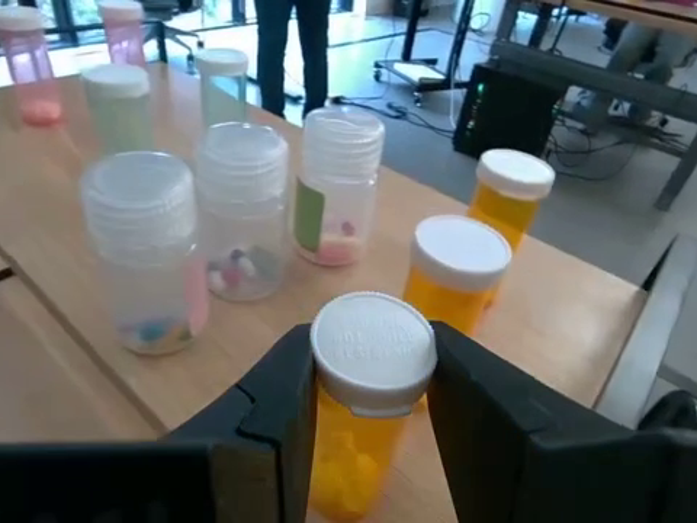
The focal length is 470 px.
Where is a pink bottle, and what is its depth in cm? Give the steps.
Position in the image: (39, 108)
Endpoints: (9, 70), (49, 57)
Span in pixels = √((49 - 9)² + (70 - 57)²) = 42 px
True span ≈ 2.3 cm
Depth = focal length × true span / span in pixels = 470 × 2.3 / 42 = 25.7 cm
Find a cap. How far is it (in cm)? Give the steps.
Position in the image: (514, 173)
Endpoints: (478, 163), (550, 184)
Span in pixels = √((550 - 478)² + (184 - 163)²) = 75 px
True span ≈ 2.5 cm
Depth = focal length × true span / span in pixels = 470 × 2.5 / 75 = 15.7 cm
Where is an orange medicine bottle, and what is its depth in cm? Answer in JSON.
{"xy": [372, 339], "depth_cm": 9.6}
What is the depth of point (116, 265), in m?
0.133
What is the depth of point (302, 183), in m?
0.191
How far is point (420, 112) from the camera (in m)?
3.167
